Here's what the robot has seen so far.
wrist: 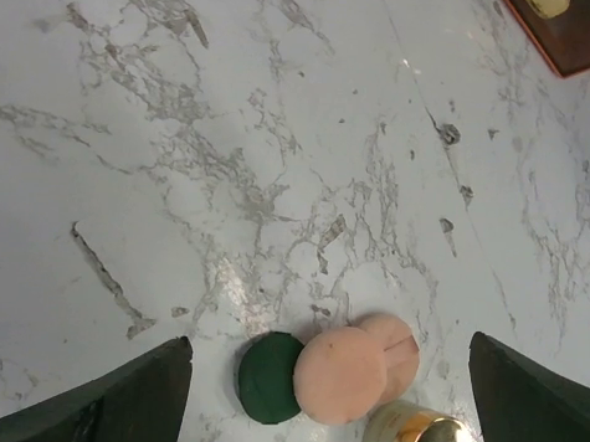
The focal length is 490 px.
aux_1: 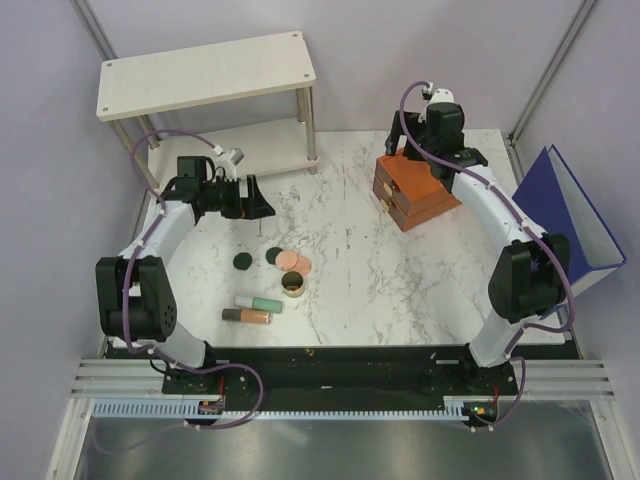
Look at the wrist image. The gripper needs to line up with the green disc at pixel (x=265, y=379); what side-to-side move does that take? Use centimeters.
Left: 3.7 cm

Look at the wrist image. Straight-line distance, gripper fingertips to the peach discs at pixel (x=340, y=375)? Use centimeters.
14.1 cm

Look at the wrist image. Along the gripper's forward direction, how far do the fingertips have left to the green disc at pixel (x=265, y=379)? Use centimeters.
5.2 cm

